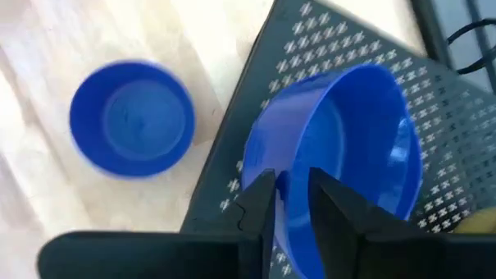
Should the end effector go left or right so it's aligned with the cobalt blue mini bowl at (336, 139)? Reply in plain English. Hmm, right.
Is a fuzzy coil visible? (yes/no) no
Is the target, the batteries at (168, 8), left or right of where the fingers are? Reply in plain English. The camera can't see the batteries from here.
